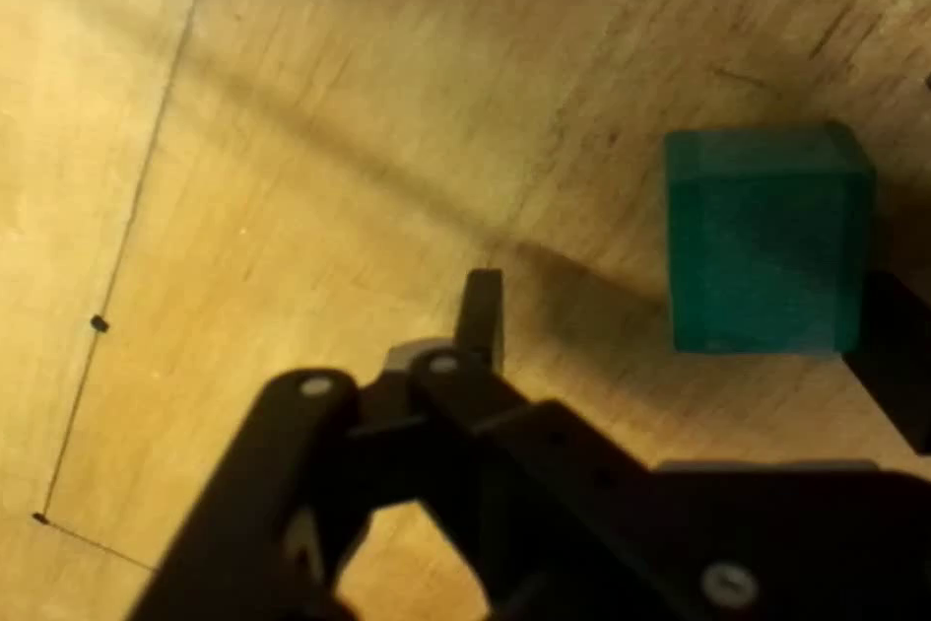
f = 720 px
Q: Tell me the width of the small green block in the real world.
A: ~0.041 meters.
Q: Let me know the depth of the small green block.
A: ~0.150 meters.
